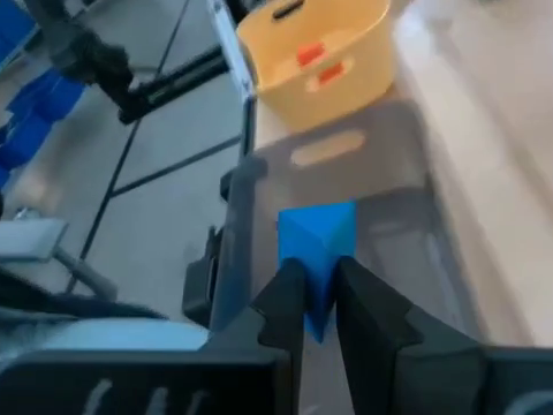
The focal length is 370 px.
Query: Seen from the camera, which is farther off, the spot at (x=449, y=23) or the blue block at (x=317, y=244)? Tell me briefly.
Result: The spot at (x=449, y=23) is more distant.
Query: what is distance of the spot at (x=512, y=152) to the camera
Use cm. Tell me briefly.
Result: Looks like 27.0cm.
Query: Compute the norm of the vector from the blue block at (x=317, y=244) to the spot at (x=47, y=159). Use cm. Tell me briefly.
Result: Looks like 375.6cm.
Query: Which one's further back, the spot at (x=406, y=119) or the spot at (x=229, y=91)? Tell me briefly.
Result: The spot at (x=229, y=91), by depth.
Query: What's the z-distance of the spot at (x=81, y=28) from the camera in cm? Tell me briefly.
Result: The camera is 56.5cm from the spot at (x=81, y=28).
